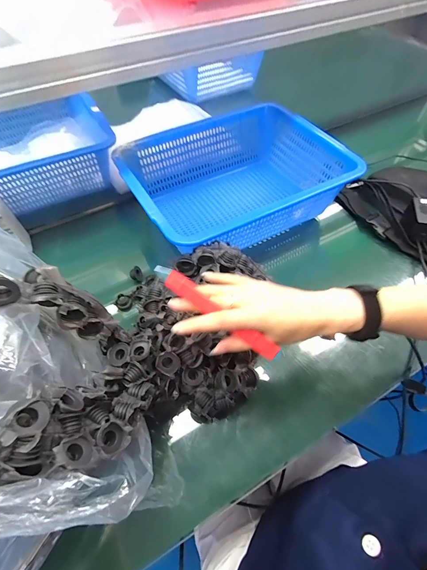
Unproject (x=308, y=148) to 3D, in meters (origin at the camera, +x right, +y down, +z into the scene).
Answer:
(0.199, -0.277, 0.630)

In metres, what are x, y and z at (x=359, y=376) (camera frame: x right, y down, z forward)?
(0.223, 0.141, 0.426)

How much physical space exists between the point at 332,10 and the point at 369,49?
989 mm

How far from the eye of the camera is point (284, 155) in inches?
27.22

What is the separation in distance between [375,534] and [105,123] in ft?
2.493

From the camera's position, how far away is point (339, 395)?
414mm

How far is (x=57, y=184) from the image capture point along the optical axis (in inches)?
24.81

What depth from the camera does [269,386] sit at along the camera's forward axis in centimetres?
42.3

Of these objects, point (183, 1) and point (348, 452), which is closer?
point (183, 1)

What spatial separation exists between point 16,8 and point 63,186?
261mm

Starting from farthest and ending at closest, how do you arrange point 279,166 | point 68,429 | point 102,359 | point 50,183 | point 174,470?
point 279,166
point 50,183
point 174,470
point 102,359
point 68,429

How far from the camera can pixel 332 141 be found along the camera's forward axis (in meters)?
0.585

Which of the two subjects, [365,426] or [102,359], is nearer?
[102,359]

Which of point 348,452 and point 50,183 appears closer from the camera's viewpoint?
point 348,452

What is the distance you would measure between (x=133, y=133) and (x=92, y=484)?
2.879ft

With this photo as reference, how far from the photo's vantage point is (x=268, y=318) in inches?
11.09

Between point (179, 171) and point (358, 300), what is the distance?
50.4 cm

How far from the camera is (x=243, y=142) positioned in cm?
70.4

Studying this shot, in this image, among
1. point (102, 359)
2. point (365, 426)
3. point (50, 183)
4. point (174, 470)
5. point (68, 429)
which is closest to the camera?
point (68, 429)

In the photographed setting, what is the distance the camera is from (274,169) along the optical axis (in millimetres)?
720

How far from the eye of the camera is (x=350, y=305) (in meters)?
0.302

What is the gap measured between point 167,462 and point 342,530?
1.083ft

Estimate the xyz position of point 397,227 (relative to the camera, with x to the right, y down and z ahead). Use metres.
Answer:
(0.358, -0.107, 0.574)
